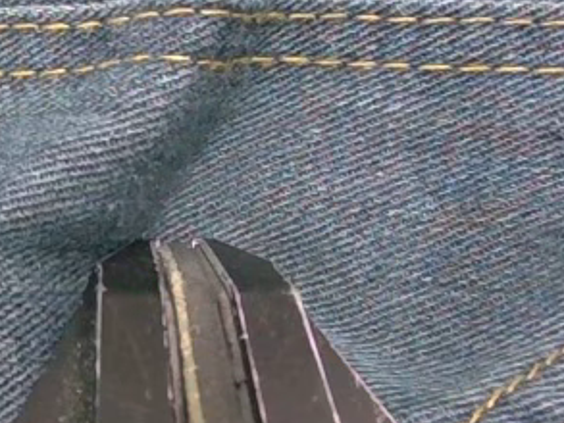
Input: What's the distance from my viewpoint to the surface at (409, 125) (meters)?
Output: around 0.096 meters
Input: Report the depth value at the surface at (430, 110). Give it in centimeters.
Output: around 9.7 centimeters
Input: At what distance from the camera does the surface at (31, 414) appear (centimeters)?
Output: around 6.0 centimeters
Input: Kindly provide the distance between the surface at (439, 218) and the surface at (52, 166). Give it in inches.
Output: around 1.8 inches
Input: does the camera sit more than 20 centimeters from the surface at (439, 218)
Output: no
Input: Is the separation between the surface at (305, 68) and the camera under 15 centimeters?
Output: yes
